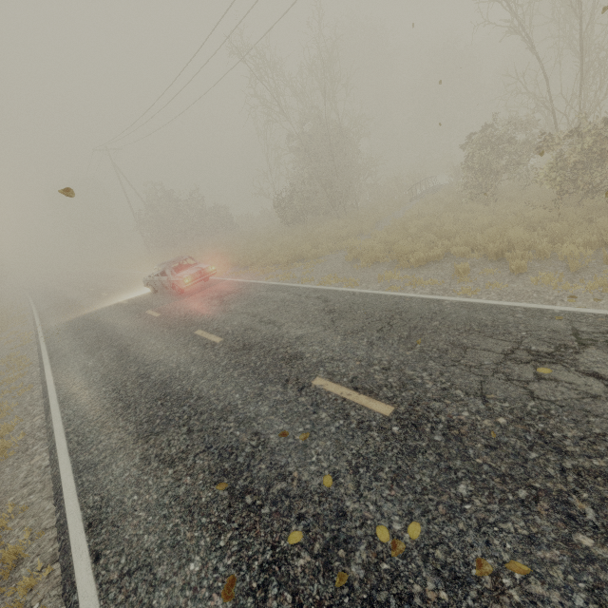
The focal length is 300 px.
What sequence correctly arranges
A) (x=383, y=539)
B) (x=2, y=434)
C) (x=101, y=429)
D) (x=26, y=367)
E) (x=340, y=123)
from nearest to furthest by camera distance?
1. (x=383, y=539)
2. (x=101, y=429)
3. (x=2, y=434)
4. (x=26, y=367)
5. (x=340, y=123)

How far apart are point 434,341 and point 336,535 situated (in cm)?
347

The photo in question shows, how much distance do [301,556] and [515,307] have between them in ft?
17.8

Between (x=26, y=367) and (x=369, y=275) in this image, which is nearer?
(x=369, y=275)

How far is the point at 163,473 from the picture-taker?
171 inches

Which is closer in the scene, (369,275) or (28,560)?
(28,560)

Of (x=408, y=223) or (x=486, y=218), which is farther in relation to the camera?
(x=408, y=223)

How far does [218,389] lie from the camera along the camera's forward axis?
579 centimetres

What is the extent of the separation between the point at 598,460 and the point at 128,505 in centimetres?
537

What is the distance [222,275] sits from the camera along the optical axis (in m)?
15.9

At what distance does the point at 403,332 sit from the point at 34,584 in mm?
6216

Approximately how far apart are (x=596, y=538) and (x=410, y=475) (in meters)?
1.44

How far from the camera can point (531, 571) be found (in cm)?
232

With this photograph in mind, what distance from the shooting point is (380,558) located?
2.68m

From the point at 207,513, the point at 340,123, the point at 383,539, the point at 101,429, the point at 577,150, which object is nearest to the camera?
the point at 383,539

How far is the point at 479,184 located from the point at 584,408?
592 inches

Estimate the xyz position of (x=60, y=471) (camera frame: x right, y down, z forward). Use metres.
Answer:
(-4.11, 2.83, 5.12)

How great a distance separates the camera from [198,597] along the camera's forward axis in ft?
9.33

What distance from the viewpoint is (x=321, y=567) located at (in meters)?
2.75

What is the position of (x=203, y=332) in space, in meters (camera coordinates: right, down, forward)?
(-2.86, 0.80, 8.67)
